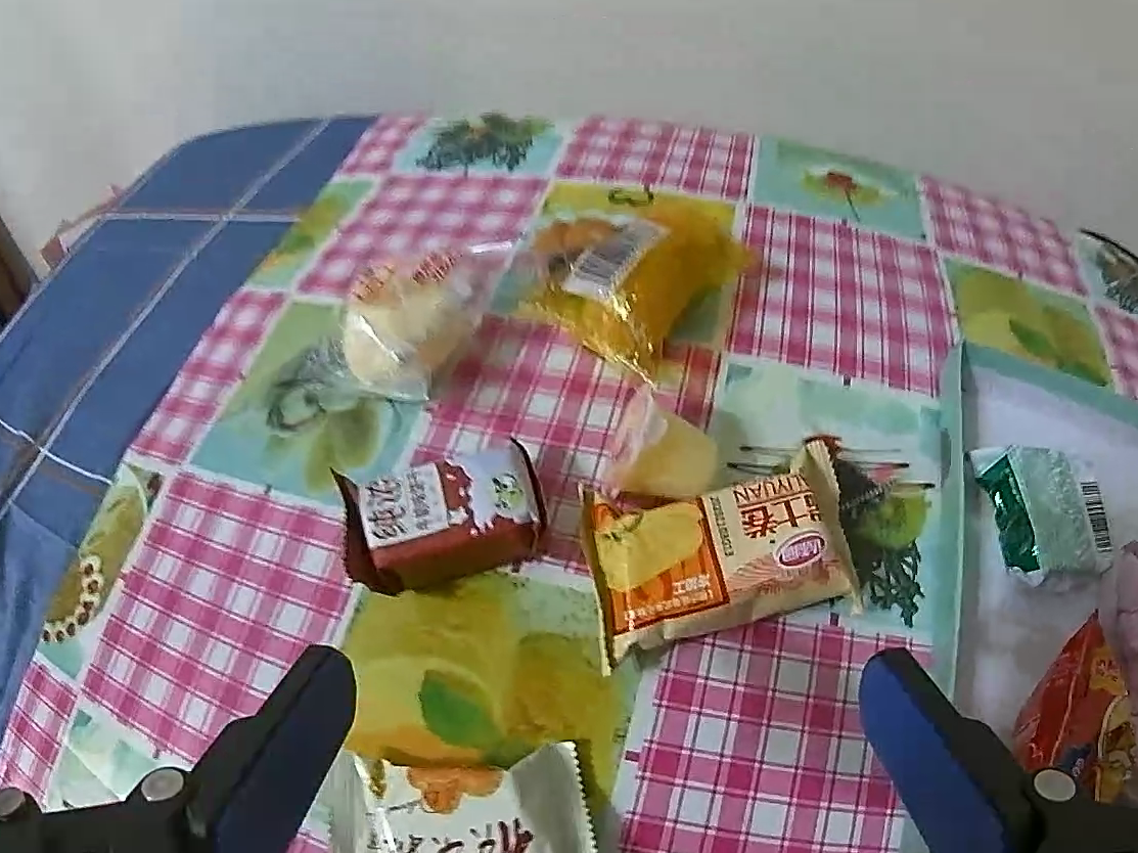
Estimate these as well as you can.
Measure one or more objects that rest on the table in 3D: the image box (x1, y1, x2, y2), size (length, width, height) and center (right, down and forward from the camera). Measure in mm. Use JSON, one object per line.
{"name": "yellow snack package", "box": [583, 440, 861, 670], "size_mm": [93, 57, 38], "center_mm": [53, 44, 210]}
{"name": "brown snack package", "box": [337, 440, 547, 595], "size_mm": [73, 42, 27], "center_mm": [-45, 37, 230]}
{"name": "white snack package", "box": [342, 242, 515, 401], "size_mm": [120, 47, 49], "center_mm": [-55, -60, 288]}

